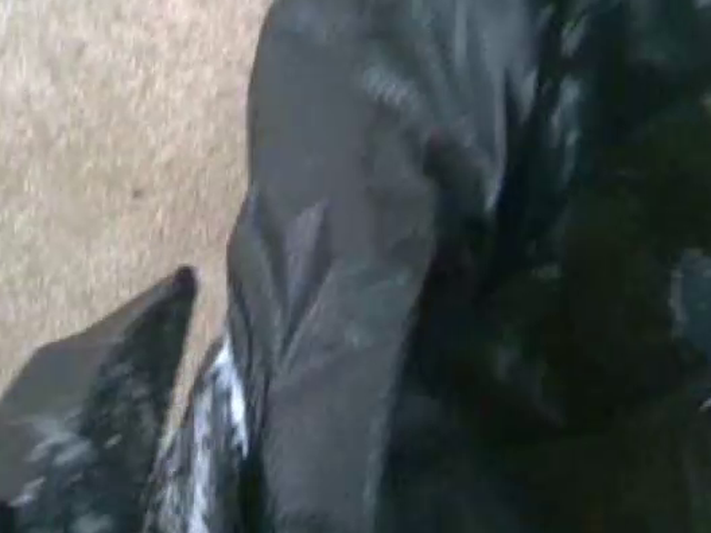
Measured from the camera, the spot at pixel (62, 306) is 14.3 in away.
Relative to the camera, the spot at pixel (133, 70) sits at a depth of 16.4 in.
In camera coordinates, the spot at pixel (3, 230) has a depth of 14.4 in.
